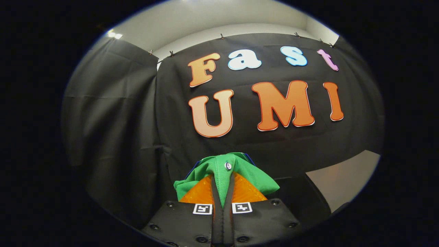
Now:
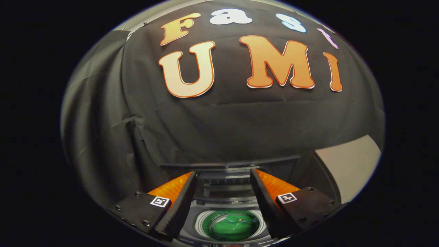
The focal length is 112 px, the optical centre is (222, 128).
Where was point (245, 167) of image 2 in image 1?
hidden
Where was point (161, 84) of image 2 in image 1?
[189, 122]
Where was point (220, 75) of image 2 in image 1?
[237, 121]
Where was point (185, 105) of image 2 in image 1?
[208, 143]
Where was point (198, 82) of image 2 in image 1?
[219, 126]
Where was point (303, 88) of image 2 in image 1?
[304, 126]
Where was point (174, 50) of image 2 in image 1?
[201, 94]
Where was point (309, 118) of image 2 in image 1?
[311, 151]
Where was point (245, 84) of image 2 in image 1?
[256, 128]
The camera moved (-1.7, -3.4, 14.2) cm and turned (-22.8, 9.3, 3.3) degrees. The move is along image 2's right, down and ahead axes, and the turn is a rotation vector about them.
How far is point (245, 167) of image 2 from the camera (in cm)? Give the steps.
Same point in image 1: hidden, so can't triangulate
Depth ≈ 26.1 cm
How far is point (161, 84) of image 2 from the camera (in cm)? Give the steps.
Same point in image 1: (189, 122)
Lens distortion: too large to triangulate
Depth ≈ 55.1 cm
